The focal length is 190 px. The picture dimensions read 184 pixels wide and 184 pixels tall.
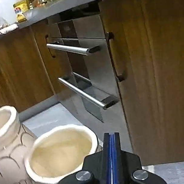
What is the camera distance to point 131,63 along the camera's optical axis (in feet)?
1.571

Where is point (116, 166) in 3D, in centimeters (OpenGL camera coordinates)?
(1.2, -3.9, -9.0)

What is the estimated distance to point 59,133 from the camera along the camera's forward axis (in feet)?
0.679

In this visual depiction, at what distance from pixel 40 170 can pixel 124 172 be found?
132 mm

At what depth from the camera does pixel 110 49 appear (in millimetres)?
532

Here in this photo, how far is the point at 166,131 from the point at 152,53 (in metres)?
0.223

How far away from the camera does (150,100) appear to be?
47.6 centimetres

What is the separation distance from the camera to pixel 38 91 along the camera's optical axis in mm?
1556

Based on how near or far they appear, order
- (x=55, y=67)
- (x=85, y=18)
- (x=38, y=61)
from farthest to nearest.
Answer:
(x=38, y=61), (x=55, y=67), (x=85, y=18)

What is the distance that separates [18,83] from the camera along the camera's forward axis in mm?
1450

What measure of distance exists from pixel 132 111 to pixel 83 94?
270 mm

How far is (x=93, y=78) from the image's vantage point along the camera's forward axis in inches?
28.94

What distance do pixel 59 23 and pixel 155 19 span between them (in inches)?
22.25

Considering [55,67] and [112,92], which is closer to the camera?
[112,92]

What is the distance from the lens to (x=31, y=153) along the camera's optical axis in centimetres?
18.5

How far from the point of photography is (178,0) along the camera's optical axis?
0.265m

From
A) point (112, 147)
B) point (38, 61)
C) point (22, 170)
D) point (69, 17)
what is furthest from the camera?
point (38, 61)

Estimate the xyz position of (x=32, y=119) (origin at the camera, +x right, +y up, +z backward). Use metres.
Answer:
(-0.512, -0.236, -1.534)

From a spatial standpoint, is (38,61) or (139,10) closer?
(139,10)

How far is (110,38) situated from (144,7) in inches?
6.65

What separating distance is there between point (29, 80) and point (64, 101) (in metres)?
0.350

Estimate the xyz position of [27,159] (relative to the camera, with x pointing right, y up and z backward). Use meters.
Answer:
(-0.068, -0.069, -0.176)

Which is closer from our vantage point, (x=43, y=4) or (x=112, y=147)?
(x=112, y=147)
